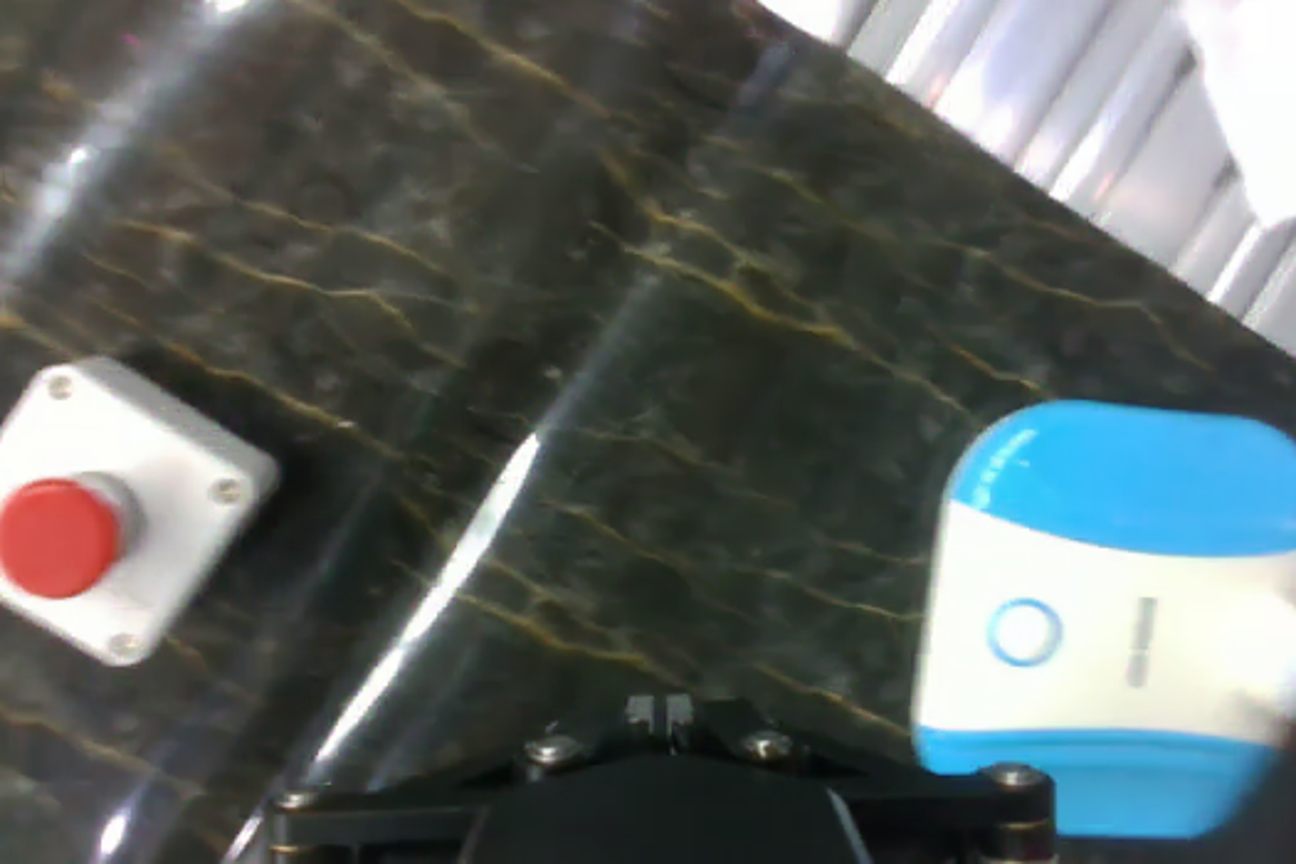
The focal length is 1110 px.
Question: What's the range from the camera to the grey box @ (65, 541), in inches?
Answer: 12.4

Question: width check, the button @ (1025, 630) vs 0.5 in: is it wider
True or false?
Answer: True

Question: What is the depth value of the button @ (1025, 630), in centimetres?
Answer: 42.3

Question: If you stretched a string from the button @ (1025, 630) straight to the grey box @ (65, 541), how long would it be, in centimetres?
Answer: 32.5

